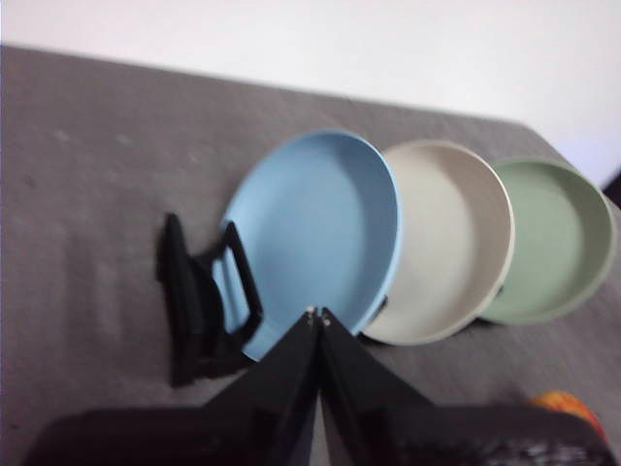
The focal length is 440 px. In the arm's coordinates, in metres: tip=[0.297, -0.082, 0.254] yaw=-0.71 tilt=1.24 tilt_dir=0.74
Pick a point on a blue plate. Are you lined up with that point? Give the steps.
Blue plate: at (320, 218)
Where the gripper would land if lowered straight down: below the picture
Error right in the picture ~ 0.047 m
Error up in the picture ~ 0.222 m
Picture right, in the arm's axes = (cos(yaw), sin(yaw)) = (cos(-0.71), sin(-0.71)) = (0.758, -0.652)
Picture up, in the arm's axes = (-sin(yaw), cos(yaw)) = (0.652, 0.758)
Move = error right * picture right + error up * picture up = 0.047 * (0.758, -0.652) + 0.222 * (0.652, 0.758) = (0.180, 0.138) m
New position = tip + move = (0.297, -0.082) + (0.180, 0.138) = (0.477, 0.056) m
Length of the move = sqrt(0.180**2 + 0.138**2) = 0.227 m
Lined up (within 0.02 m)? 0.227 >= 0.02, so no
